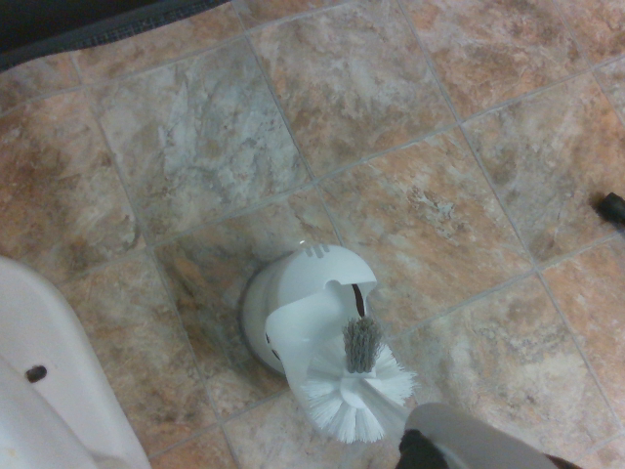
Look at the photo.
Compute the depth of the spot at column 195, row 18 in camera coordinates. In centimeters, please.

The depth is 71.9cm.

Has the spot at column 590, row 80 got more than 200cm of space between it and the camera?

No

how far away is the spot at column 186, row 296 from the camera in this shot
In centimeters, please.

About 64.4cm.

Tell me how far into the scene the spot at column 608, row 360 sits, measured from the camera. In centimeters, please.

I'd say 68.5cm.

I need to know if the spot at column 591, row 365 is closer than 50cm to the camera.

No

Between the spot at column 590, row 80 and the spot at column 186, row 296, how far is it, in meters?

roughly 0.578m

